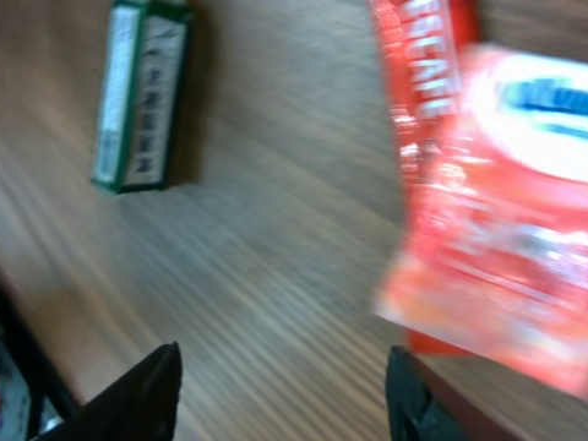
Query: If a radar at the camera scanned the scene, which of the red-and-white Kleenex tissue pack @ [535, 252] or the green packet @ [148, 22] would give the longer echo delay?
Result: The green packet
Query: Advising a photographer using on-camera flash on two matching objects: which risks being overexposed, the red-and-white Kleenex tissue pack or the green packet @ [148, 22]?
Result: The red-and-white Kleenex tissue pack
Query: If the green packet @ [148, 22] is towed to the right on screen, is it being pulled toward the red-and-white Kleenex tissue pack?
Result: Yes
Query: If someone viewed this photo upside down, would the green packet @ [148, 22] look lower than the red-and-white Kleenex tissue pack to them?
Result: Yes
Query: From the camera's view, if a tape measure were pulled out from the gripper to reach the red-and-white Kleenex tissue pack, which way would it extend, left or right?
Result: Right
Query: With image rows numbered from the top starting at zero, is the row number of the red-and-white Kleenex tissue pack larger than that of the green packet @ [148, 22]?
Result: Yes
